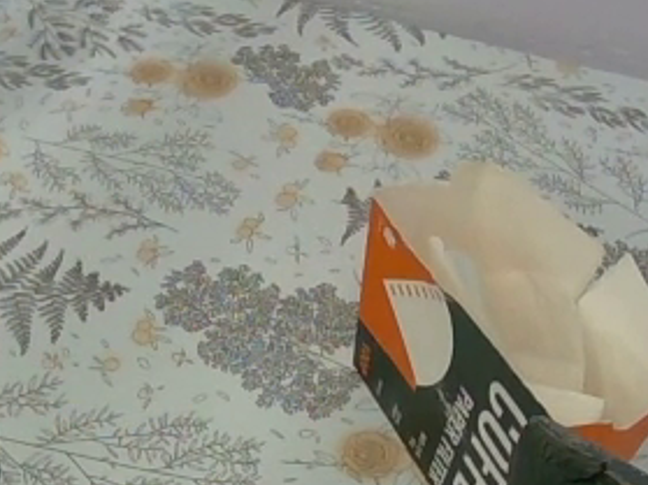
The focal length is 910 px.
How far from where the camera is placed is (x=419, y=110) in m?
0.634

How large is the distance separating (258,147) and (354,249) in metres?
0.106

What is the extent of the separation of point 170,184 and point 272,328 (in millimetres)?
131

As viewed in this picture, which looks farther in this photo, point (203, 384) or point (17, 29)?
point (17, 29)

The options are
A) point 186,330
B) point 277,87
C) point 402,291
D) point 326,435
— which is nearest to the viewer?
point 402,291

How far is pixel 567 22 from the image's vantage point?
2.196 feet

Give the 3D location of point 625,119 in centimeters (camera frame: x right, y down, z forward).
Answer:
(20.2, -8.1, 63.6)

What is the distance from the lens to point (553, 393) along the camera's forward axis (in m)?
0.352

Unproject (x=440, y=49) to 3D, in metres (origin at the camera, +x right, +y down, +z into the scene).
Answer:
(0.083, -0.137, 0.680)

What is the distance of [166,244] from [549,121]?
0.273 metres

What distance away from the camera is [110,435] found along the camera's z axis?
1.493ft

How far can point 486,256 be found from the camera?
0.429 metres

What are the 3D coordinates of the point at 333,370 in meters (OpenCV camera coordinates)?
(0.005, 0.069, 0.489)

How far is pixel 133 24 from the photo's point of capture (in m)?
0.686

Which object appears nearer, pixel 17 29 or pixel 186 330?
pixel 186 330

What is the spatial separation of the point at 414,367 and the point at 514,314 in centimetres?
5.1

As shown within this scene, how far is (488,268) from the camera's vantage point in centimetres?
43.1

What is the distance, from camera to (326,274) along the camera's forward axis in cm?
53.3

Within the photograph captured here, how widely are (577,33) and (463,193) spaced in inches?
12.26

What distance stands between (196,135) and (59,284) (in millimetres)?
147

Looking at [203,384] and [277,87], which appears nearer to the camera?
[203,384]

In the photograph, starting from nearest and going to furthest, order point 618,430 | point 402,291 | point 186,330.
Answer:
point 618,430, point 402,291, point 186,330

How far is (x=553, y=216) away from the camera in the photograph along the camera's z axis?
0.394m
